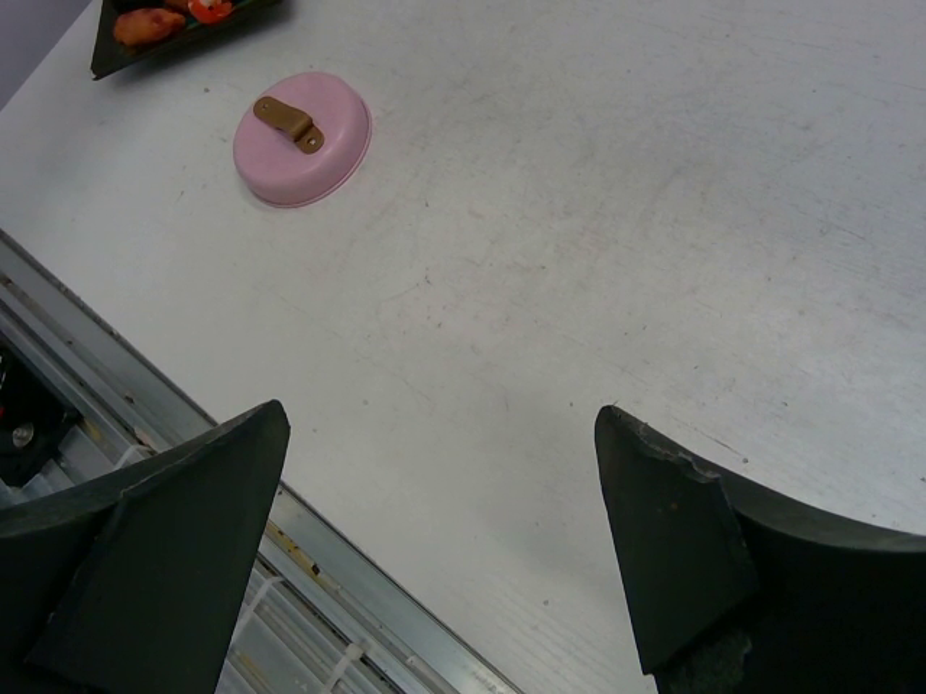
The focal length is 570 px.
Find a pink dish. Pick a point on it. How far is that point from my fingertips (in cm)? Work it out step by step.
Where the fingertips would meet: pixel (439, 418), depth ≈ 14.9 cm
Pink dish: pixel (287, 177), depth ≈ 40.6 cm
Forward = object depth - fingertip depth = 40.6 - 14.9 = 25.7 cm
Right of the fingertips ≈ -12.1 cm
Down from the fingertips ≈ -14.5 cm
Distance = sqrt(forward^2 + right^2 + down^2) = sqrt(25.7^2 + (-12.1)^2 + (-14.5)^2) = 31.9 cm
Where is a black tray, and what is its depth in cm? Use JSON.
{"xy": [110, 57], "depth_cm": 51.9}
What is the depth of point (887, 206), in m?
0.295
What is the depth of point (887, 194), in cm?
29.7
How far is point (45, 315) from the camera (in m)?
0.478
